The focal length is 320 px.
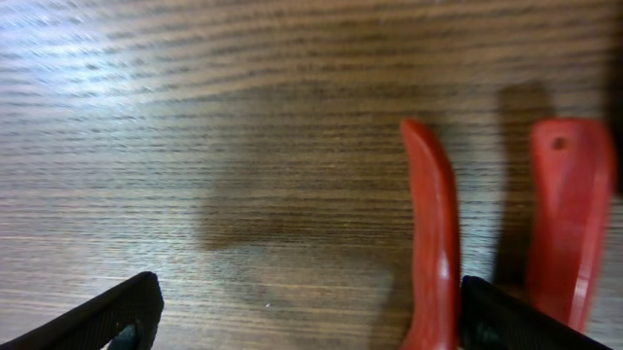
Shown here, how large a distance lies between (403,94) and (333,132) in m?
0.022

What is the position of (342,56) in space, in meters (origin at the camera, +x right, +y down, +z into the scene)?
(0.009, -0.032, 0.086)

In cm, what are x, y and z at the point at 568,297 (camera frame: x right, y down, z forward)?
(6.8, 3.2, 8.2)

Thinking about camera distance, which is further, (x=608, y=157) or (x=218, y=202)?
(x=218, y=202)

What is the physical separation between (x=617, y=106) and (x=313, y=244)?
0.092 metres

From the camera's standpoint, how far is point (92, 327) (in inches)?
2.61

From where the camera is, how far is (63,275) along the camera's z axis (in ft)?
0.391

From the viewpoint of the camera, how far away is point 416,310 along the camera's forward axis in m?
0.096

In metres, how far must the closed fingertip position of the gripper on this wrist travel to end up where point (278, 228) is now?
0.021

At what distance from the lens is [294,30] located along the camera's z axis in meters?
0.085

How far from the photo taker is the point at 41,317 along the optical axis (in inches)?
4.99

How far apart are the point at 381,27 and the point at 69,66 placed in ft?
0.303

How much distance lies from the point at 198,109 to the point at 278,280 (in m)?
0.063

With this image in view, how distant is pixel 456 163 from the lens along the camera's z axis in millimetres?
91

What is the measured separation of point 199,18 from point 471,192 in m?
0.093

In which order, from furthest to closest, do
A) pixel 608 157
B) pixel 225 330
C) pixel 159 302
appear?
1. pixel 225 330
2. pixel 159 302
3. pixel 608 157

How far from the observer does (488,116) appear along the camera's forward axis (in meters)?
0.087

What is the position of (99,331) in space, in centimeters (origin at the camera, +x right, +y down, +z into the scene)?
(-4.6, 3.4, 6.8)

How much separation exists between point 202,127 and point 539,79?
95 millimetres

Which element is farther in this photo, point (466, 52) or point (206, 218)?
point (206, 218)

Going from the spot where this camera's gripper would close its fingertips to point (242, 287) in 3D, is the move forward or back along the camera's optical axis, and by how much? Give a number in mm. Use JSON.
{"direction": "forward", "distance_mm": 17}

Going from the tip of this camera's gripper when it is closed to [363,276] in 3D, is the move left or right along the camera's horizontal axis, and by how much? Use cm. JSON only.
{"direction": "right", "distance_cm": 1.9}

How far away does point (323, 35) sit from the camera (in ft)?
0.279

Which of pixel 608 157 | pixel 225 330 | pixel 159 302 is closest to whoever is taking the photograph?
pixel 608 157

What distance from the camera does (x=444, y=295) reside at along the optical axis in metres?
0.086

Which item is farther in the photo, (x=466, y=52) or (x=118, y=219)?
(x=118, y=219)

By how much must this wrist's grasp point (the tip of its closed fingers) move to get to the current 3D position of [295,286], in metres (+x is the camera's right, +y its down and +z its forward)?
(-0.004, 0.004, 0.015)
